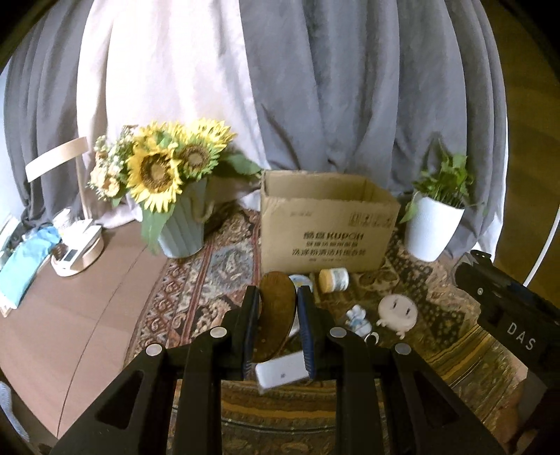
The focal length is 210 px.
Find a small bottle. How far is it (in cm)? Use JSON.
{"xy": [333, 280], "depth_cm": 33.2}
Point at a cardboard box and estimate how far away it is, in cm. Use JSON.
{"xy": [319, 222], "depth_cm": 32.3}
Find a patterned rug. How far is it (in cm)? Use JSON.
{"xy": [290, 419], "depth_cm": 17.8}
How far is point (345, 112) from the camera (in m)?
0.398
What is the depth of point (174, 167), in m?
0.244
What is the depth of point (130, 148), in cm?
25.0
